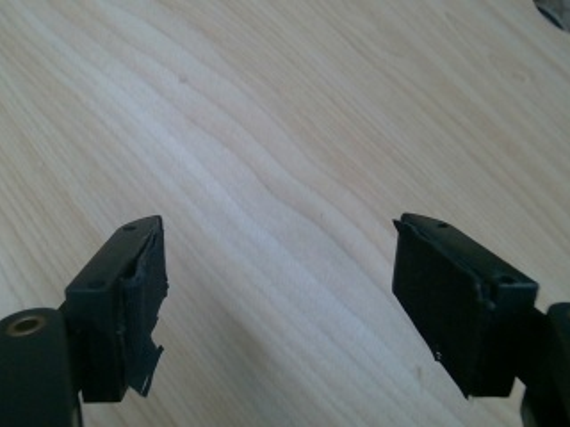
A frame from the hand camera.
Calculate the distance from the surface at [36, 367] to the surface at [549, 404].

3.1 inches

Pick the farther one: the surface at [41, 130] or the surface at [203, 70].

The surface at [203, 70]

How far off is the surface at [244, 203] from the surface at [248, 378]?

2.7 inches

